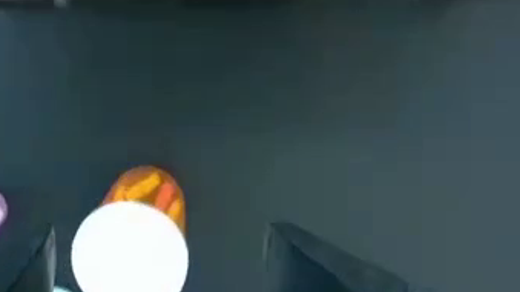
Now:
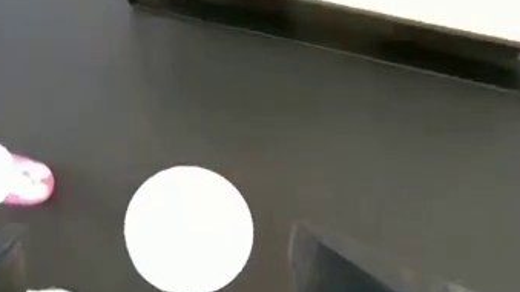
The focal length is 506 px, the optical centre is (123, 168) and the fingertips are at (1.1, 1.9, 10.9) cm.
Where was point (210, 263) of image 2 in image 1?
[154, 278]
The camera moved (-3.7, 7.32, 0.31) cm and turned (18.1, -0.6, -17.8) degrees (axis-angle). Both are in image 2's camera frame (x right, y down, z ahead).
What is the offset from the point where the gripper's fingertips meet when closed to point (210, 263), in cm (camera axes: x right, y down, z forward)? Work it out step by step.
Match in image 1: (154, 278)
Lens distortion: small
Without the rotation = (154, 278) rotated by (-18.1, 0.6, 17.8) degrees = (97, 468)
Disparity in y = 468 - 263 = 205 px
Pixels from centre = 468 - 168 = 300 px
Depth = (focal length * move down - pixels from centre * move ahead) / disparity = (506 * 7.32 - 300 * 0.31) / 205 = (3703.92 - 93) / 205 = 3610.92 / 205 = 17.6 cm
Right of the camera = (x - centre x) * depth / focal length = (210 - 123) * 17.6 / 506 = 3.0 cm
Down from the camera = (y - centre y) * depth / focal length = (263 - 168) * 17.6 / 506 = 3.3 cm
Offset = (right, down, depth) - fingertips = (3.0, 3.3, 17.6) - (1.1, 1.9, 10.9) = (1.9, 1.4, 6.7) cm
Between the fingers? no
